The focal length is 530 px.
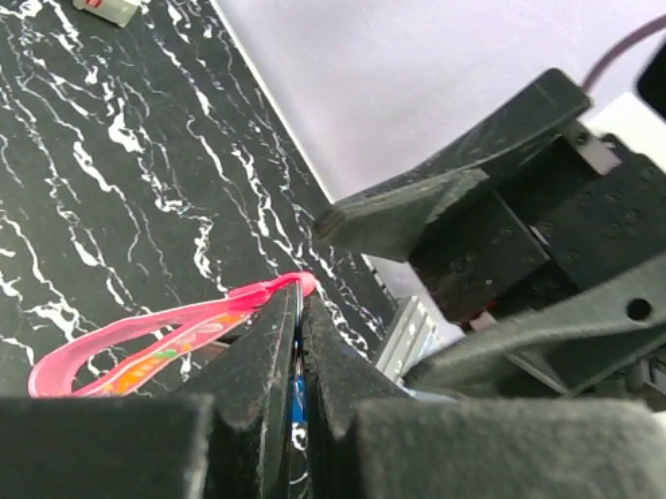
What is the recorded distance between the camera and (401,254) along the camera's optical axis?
237mm

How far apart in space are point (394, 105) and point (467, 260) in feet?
1.587

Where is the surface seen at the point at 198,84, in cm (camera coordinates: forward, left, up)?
(60.1, 15.7, 19.3)

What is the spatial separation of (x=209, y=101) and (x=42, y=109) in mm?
204

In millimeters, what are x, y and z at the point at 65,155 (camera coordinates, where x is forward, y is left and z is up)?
(453, 239, 84)

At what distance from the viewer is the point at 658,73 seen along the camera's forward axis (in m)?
0.210

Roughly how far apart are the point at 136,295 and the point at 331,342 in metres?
0.417

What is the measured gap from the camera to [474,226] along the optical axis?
0.762ft

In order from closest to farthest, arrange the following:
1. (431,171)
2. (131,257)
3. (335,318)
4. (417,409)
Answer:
(417,409) → (431,171) → (131,257) → (335,318)

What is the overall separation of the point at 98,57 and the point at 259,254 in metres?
0.269

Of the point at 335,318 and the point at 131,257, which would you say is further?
the point at 335,318

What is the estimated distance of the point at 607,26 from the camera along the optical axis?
54.3 cm

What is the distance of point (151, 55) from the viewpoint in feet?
1.822

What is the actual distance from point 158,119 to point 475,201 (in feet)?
1.360

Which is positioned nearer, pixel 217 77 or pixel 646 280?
pixel 646 280

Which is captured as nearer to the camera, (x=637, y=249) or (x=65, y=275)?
(x=637, y=249)

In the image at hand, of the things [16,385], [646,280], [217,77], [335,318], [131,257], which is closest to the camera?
[646,280]

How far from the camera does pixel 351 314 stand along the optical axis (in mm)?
722

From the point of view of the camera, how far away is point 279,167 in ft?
2.226

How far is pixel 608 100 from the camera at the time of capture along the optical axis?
0.571 m

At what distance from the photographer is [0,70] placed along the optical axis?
0.424m

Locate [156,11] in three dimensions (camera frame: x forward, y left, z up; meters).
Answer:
(0.577, 0.200, 0.271)

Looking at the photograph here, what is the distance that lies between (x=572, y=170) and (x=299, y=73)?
0.539m
